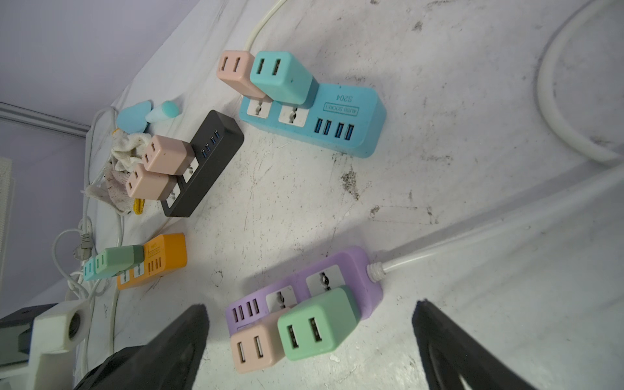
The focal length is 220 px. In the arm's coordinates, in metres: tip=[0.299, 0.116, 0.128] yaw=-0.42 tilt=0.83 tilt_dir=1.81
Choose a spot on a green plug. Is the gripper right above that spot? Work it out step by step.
Green plug: pixel (319, 322)
Going straight down, the gripper lands at: (375, 271)
Offset right in the picture ≈ -0.019 m
Offset up in the picture ≈ -0.022 m
Picture right, in the arm's axes = (cos(yaw), sin(yaw)) = (cos(-0.42), sin(-0.42)) = (0.913, -0.408)
Picture up, in the arm's axes = (-sin(yaw), cos(yaw)) = (0.408, 0.913)
Move = offset right · picture right + offset up · picture up = -0.019 · (0.913, -0.408) + (-0.022) · (0.408, 0.913) = (-0.026, -0.012) m
Goal = tip + move = (0.299, 0.116) + (-0.026, -0.012) = (0.273, 0.104) m
Distance to move = √((-0.026)² + (-0.012)²) = 0.029 m
Lined up (within 0.02 m)? 0.029 ≥ 0.02, so no
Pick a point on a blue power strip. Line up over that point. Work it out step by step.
Blue power strip: pixel (341, 123)
Going straight down, the gripper lands at: (375, 271)
Offset right in the picture ≈ -0.018 m
Offset up in the picture ≈ 0.117 m
Picture right, in the arm's axes = (cos(yaw), sin(yaw)) = (cos(-0.42), sin(-0.42)) = (0.913, -0.408)
Picture up, in the arm's axes = (-sin(yaw), cos(yaw)) = (0.408, 0.913)
Move = offset right · picture right + offset up · picture up = -0.018 · (0.913, -0.408) + 0.117 · (0.408, 0.913) = (0.031, 0.114) m
Goal = tip + move = (0.299, 0.116) + (0.031, 0.114) = (0.330, 0.230) m
Distance to move = √(0.031² + 0.114²) = 0.118 m
Lined up before the move (within 0.02 m)? 0.118 ≥ 0.02, so no
